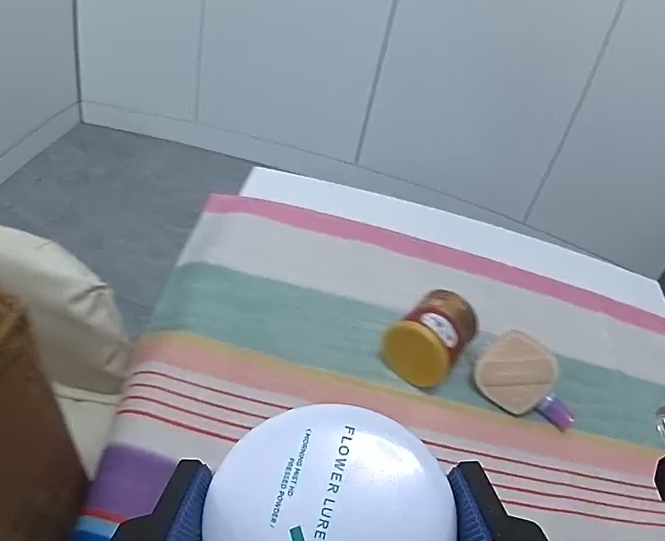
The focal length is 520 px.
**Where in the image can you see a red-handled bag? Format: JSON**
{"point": null}

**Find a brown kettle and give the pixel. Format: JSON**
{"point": null}

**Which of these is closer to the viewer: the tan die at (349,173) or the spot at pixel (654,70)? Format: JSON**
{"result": null}

**Relative to the camera, is the spot at pixel (382,125) nearer than the spot at pixel (407,2)? Format: JSON**
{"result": false}

**need distance the striped cloth at (245,312) to the spot at pixel (494,376)
Use inches. Round it. Format: JSON**
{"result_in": 8}

